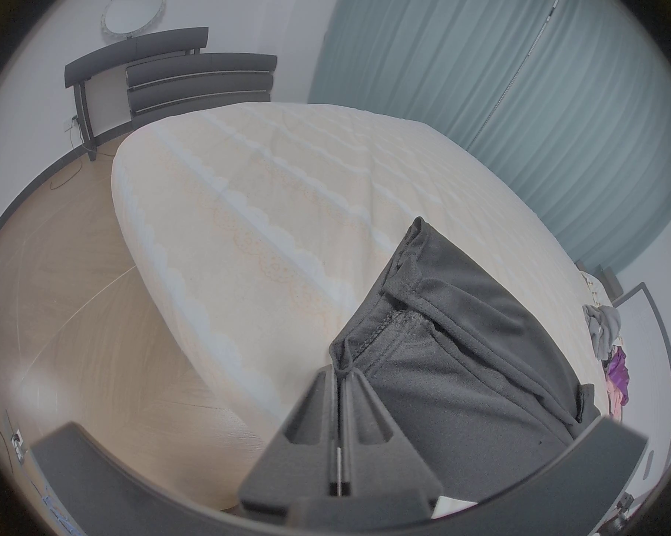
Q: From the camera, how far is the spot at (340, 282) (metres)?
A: Roughly 0.132 metres.
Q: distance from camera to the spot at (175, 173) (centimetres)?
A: Roughly 14.6 centimetres.
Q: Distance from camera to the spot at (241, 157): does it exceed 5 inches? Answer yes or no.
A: yes
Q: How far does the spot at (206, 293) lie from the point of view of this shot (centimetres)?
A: Roughly 10.5 centimetres from the viewpoint.
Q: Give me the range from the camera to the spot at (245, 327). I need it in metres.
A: The depth is 0.101 metres.
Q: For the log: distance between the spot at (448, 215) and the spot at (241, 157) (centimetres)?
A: Approximately 27.5 centimetres.
